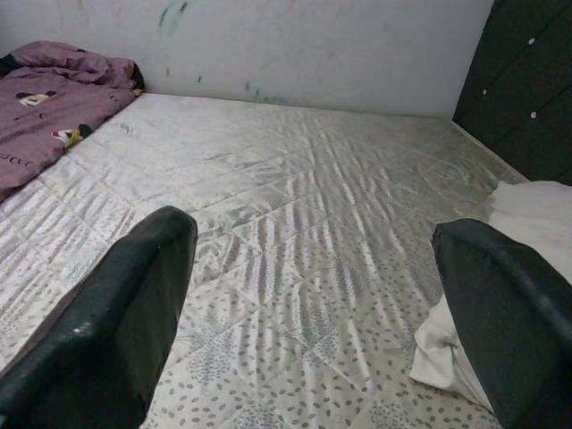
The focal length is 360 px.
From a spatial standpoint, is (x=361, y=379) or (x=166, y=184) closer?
(x=361, y=379)

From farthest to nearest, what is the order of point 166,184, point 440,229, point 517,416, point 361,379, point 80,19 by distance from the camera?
point 80,19 > point 166,184 > point 361,379 > point 440,229 > point 517,416

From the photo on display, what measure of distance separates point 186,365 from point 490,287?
0.449 metres

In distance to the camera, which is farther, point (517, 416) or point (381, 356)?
point (381, 356)

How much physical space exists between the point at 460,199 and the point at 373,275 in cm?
41.9

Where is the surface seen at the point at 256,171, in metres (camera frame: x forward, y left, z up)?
(0.914, 0.070, 0.103)

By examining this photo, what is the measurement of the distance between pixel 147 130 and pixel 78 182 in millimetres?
321

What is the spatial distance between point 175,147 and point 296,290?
23.26 inches

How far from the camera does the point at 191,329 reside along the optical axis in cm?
50.2

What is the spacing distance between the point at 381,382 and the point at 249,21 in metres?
1.217

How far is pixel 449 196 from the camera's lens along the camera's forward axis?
0.910 meters

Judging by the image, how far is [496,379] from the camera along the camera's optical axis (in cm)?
7.8

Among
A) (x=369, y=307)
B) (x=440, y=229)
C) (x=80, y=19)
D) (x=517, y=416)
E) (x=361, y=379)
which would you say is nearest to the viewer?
(x=517, y=416)

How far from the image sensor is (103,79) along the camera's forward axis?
4.054ft

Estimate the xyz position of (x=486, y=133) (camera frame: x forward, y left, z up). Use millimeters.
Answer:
(1218, -680, 266)

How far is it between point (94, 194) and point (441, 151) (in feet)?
3.247

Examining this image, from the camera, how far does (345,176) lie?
0.936 meters

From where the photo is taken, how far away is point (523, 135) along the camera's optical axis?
1.060 m

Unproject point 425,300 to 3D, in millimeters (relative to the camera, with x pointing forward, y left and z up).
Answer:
(595, -231, -145)

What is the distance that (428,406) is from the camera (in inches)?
17.39

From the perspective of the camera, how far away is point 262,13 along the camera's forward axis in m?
1.253

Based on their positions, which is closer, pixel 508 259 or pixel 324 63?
pixel 508 259

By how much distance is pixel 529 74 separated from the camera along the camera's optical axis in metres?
1.050
